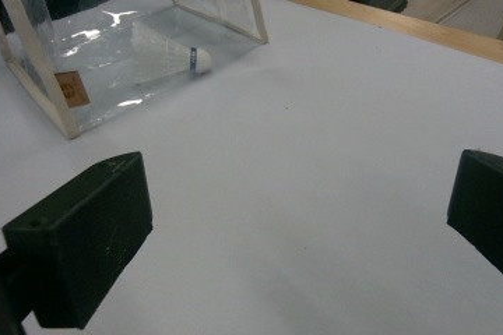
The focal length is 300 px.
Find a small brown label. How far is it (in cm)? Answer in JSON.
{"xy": [69, 78], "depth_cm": 25.7}
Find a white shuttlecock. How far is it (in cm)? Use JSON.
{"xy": [165, 59], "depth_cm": 32.2}
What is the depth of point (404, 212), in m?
0.211
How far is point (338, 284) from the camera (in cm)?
18.1
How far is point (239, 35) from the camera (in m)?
0.405
